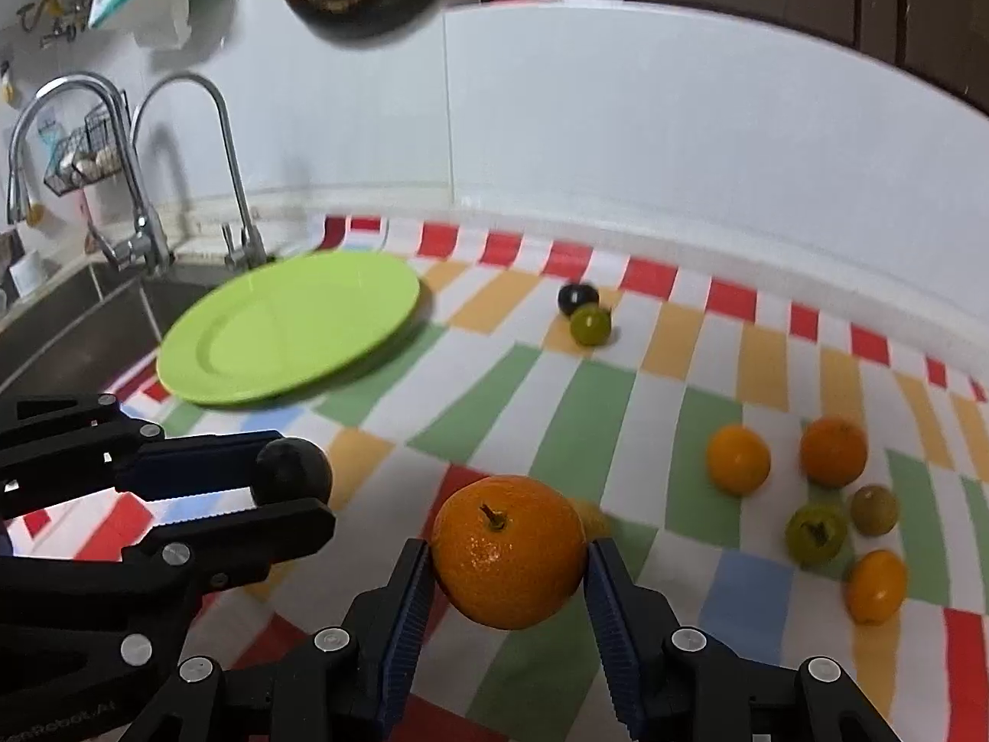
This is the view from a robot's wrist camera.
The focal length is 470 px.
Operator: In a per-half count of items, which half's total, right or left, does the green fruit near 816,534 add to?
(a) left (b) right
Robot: b
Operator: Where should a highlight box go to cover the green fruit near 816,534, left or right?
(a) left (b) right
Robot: b
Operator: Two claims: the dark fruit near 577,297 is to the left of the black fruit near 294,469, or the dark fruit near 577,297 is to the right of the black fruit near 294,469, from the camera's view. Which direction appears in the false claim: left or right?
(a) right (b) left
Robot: b
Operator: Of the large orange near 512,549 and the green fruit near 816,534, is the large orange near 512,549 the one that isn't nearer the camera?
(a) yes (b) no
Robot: b
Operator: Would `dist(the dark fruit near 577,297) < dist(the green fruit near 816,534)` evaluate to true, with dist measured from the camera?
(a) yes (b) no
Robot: b
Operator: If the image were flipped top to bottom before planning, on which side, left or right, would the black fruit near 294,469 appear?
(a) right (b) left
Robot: b
